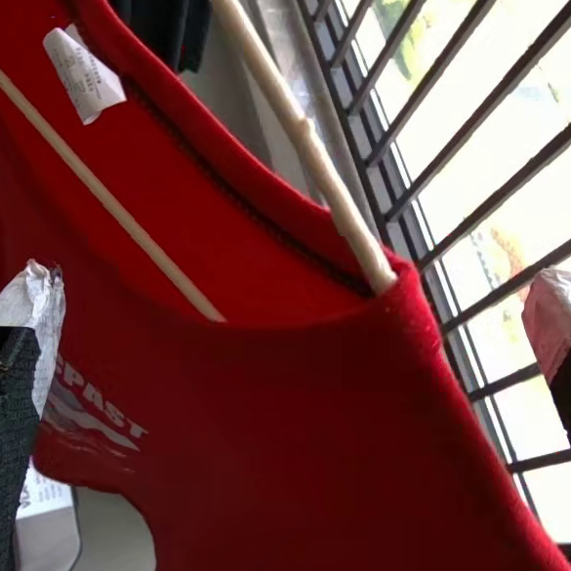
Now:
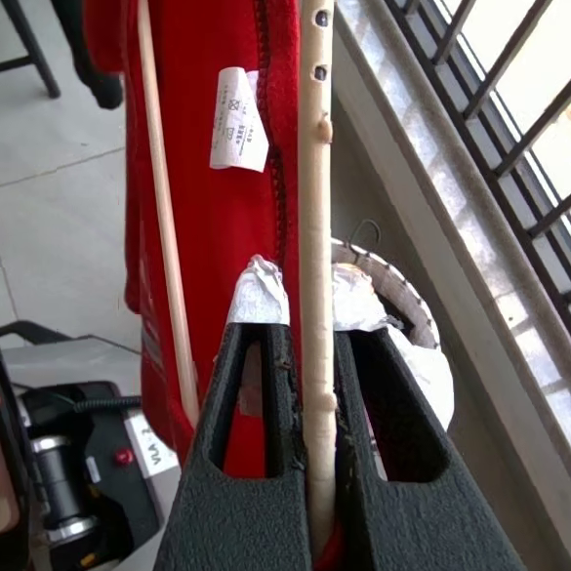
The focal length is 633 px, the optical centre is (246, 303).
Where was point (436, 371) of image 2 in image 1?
hidden
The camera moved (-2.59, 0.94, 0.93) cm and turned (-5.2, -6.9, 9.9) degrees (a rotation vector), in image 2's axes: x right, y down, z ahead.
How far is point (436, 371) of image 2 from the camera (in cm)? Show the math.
In image 1: hidden, so can't triangulate
Depth by eye ~ 94.4 cm
